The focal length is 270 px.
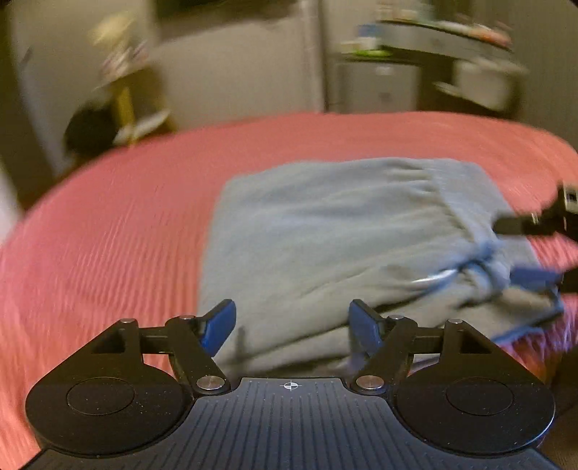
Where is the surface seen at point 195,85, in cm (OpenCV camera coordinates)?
(-72.2, -117.7, 175.0)

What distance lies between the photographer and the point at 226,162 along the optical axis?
45.0 centimetres

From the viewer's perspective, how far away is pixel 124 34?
3.904 feet

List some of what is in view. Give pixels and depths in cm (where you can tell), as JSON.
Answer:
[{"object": "pants", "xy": [343, 231]}, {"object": "bed", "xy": [108, 224], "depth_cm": 35.5}]

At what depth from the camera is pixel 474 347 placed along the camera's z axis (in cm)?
7.0

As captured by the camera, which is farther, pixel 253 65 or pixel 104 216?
pixel 253 65

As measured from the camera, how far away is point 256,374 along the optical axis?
14.5 cm

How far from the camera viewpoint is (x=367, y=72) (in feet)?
4.355

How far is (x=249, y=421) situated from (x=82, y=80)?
8.581 feet

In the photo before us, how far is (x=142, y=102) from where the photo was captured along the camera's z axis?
1763 millimetres

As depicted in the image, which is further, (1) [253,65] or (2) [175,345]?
(1) [253,65]

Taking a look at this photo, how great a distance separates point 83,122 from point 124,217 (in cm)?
196.5

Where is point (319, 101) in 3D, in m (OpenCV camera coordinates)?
(0.207, -0.939, 1.673)

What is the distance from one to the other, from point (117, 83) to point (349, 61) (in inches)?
61.00

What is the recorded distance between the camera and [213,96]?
182.4 centimetres

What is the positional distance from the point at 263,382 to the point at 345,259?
143 millimetres

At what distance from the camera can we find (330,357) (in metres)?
0.147

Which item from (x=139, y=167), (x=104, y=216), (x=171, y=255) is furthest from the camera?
(x=139, y=167)
